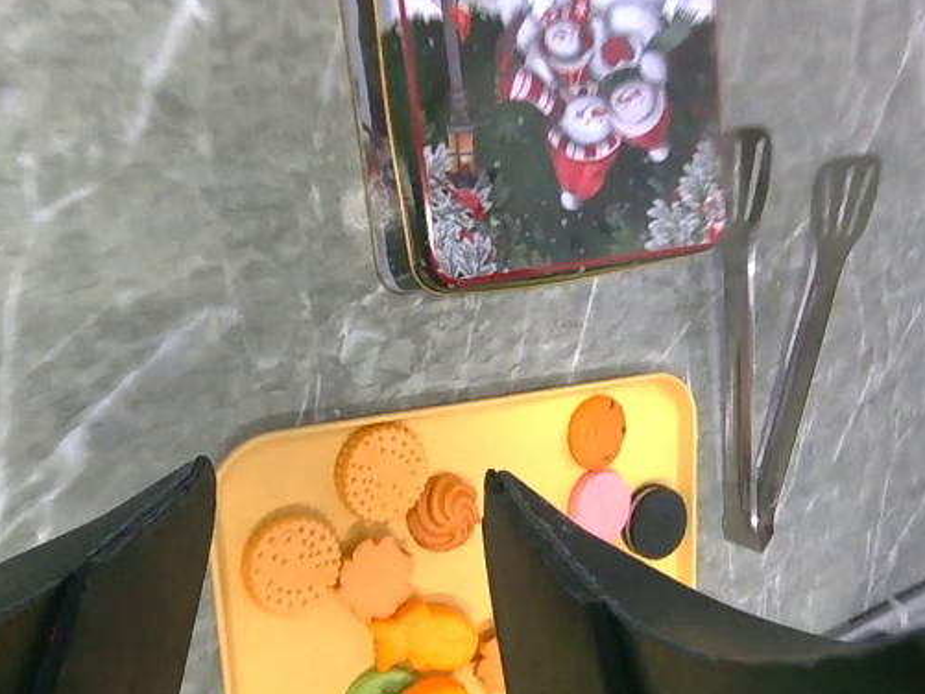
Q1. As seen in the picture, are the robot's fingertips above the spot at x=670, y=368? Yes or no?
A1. No.

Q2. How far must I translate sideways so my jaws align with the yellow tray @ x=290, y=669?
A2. I need to move sideways to line up with the yellow tray @ x=290, y=669, and the move is 36 millimetres to the left.

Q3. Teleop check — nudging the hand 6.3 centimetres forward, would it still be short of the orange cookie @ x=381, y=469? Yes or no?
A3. yes

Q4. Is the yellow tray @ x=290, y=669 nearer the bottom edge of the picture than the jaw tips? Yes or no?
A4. Yes.

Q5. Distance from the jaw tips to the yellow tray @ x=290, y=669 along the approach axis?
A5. Moving straight along its axis, the tool tip reaches the level of the yellow tray @ x=290, y=669 after 40 millimetres.

